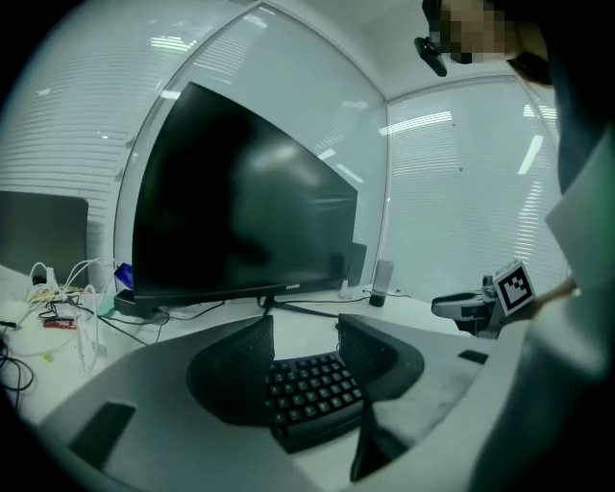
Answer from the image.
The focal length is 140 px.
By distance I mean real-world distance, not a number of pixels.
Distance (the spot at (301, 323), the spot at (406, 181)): 1.041m.
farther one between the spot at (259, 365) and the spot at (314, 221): The spot at (314, 221).
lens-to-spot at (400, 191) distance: 0.852m.
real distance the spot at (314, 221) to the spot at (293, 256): 0.111m.
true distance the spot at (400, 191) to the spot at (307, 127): 0.732m.
